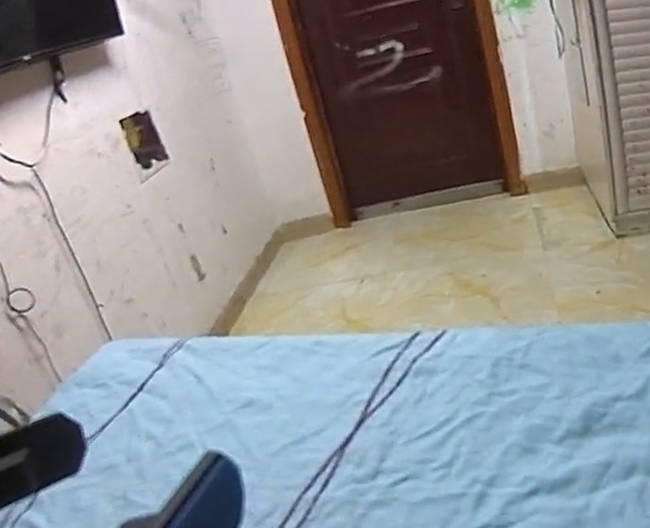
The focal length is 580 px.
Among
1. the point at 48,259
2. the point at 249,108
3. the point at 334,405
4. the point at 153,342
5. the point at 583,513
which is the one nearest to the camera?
the point at 583,513

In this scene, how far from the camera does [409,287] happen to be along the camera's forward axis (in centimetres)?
205.1

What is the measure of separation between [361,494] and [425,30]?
2395 millimetres

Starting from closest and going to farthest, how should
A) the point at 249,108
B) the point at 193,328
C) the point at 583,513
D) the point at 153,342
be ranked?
the point at 583,513
the point at 153,342
the point at 193,328
the point at 249,108

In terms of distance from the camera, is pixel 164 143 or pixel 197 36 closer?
pixel 164 143

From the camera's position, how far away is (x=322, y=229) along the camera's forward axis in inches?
110.98

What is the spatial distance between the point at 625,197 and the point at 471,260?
0.612 meters

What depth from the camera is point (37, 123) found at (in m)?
1.395

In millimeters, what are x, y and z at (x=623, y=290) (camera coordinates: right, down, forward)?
(905, 75, 1599)

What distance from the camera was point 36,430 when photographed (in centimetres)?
14.8

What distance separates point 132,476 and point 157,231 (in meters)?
1.632

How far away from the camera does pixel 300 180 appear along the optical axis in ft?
9.032

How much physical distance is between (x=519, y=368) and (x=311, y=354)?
148mm

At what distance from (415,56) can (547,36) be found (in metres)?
0.577

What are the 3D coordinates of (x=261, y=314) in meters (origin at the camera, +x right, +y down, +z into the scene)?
(-0.249, 0.189, 2.243)

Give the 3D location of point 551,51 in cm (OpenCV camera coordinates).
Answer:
(91.3, -92.5, 221.0)

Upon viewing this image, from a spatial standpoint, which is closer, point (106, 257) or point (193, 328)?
point (106, 257)

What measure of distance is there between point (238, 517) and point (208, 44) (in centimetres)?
256.8

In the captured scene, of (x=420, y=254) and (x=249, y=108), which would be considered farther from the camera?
(x=249, y=108)

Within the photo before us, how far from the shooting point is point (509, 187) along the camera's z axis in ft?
8.264

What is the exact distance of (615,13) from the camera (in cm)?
155.7

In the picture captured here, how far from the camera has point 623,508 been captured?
202 millimetres

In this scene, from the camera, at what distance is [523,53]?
2.251m
